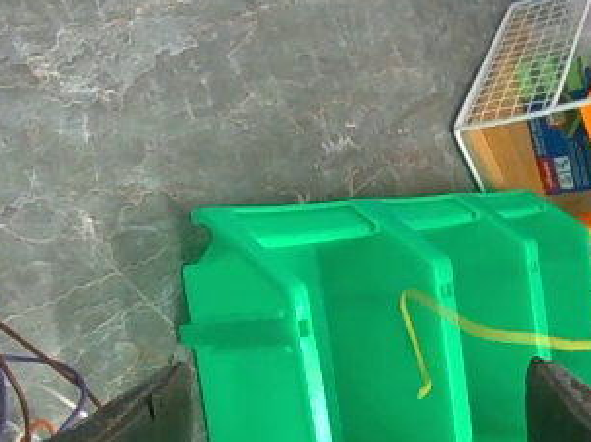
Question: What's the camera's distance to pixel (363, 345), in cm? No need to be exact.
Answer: I'd estimate 42 cm.

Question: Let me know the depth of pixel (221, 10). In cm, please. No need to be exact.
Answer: 42 cm.

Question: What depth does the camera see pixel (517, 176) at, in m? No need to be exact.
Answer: Pixel (517, 176) sits about 0.65 m away.

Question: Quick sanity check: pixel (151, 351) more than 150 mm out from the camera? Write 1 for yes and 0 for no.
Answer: 1

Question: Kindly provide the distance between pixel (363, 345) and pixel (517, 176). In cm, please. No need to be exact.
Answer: About 29 cm.

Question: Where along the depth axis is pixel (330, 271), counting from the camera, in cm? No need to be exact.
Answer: Approximately 44 cm.

